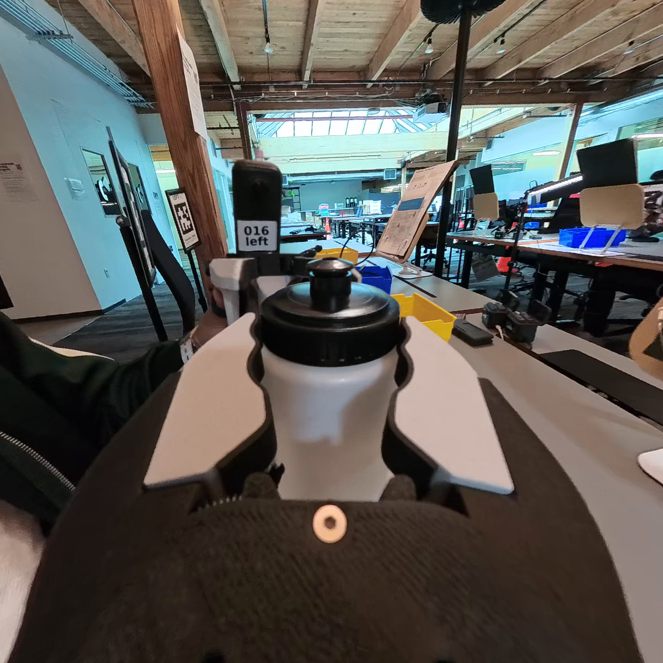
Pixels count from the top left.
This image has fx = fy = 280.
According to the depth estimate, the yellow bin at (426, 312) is 2 feet from the camera.
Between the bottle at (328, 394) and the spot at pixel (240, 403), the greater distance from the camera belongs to the bottle at (328, 394).
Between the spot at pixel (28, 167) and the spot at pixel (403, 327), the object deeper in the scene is the spot at pixel (28, 167).
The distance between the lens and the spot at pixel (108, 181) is 13 feet.
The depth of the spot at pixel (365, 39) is 14 feet.
